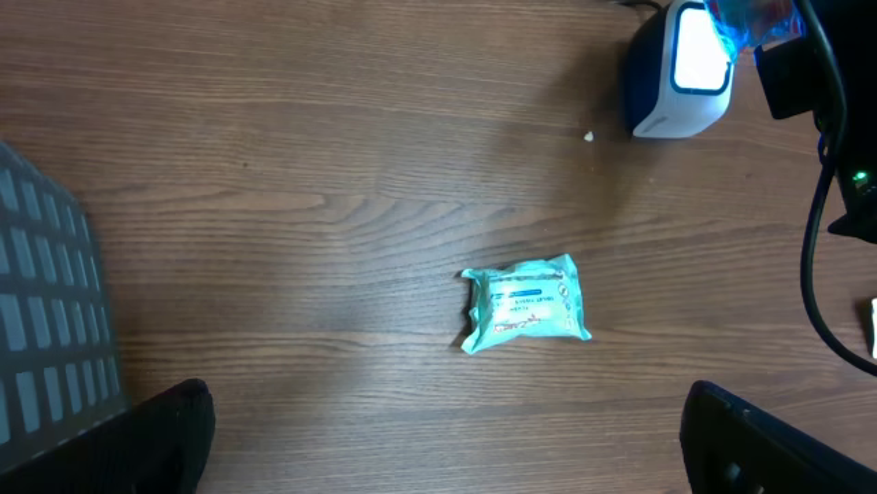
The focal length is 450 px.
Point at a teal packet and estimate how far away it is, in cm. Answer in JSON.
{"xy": [528, 303], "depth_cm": 39.3}
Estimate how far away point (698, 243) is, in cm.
49.9
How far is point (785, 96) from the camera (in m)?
0.300
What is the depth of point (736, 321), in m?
0.496
